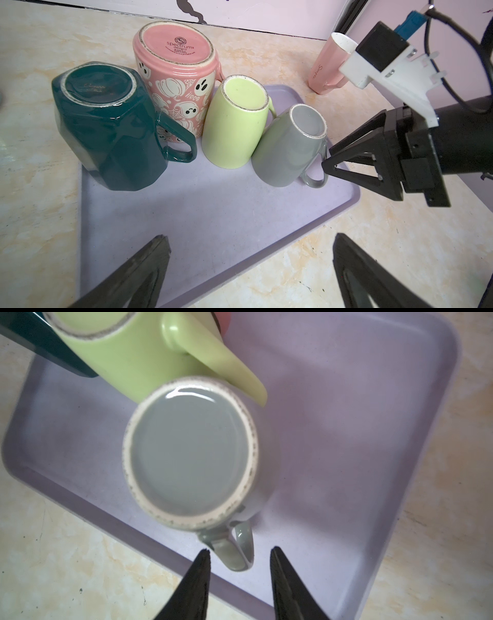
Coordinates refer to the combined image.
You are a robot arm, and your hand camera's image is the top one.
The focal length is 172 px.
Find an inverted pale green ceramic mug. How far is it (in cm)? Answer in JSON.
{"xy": [235, 125], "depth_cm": 19.2}
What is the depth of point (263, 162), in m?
0.24
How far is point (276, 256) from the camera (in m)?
0.22
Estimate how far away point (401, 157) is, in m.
0.15
